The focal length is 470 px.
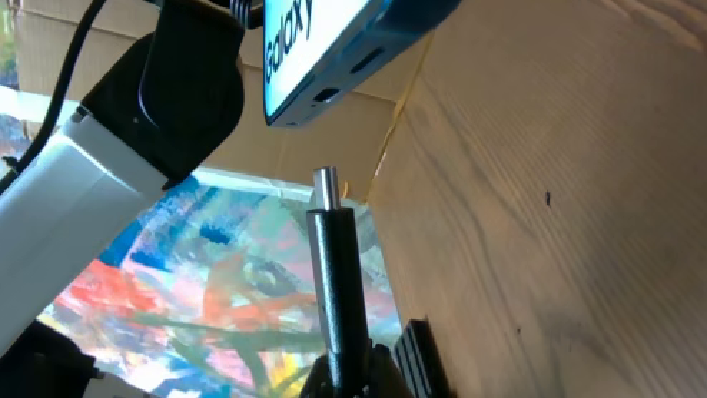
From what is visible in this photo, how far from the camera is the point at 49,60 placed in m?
0.69

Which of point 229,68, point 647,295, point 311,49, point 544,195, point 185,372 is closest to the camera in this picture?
point 311,49

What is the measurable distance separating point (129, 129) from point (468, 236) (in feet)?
1.32

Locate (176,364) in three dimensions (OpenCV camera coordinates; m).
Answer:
(-0.457, 0.428, 1.168)

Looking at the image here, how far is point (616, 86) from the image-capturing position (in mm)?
366

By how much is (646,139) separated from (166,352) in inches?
44.79

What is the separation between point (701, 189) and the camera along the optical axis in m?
0.29

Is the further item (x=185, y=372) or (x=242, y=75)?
(x=185, y=372)

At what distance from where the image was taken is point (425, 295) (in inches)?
23.58

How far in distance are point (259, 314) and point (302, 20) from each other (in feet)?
3.56

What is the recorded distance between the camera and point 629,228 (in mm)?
330

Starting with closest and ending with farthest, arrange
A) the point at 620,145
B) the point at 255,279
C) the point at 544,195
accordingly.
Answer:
the point at 620,145, the point at 544,195, the point at 255,279

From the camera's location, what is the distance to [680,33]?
322 mm

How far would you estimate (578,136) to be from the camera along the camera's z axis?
1.291 feet

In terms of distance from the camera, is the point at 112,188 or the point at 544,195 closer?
the point at 112,188

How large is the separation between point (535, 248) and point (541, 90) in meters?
0.15

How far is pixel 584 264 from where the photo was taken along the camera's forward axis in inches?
14.20

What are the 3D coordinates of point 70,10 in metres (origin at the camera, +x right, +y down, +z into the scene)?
(-0.406, -0.271, 0.661)

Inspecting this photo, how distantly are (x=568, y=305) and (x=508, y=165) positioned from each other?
0.17 metres

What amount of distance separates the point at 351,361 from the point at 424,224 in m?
0.57

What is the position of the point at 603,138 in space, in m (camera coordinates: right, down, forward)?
(0.194, -0.047, 0.368)

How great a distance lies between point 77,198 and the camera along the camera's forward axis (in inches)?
8.47

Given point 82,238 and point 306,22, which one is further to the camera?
point 82,238
